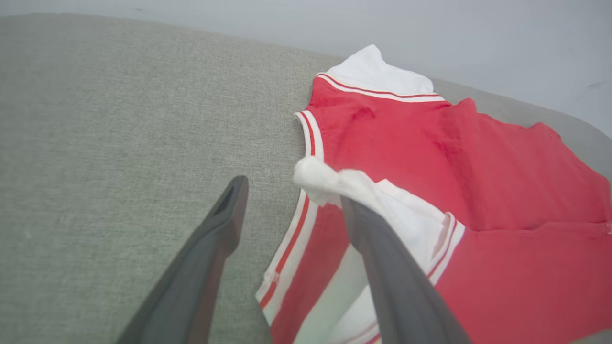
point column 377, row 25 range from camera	17.6 in
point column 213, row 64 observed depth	10.0 in
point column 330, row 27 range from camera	17.6 in
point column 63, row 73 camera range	7.9 in
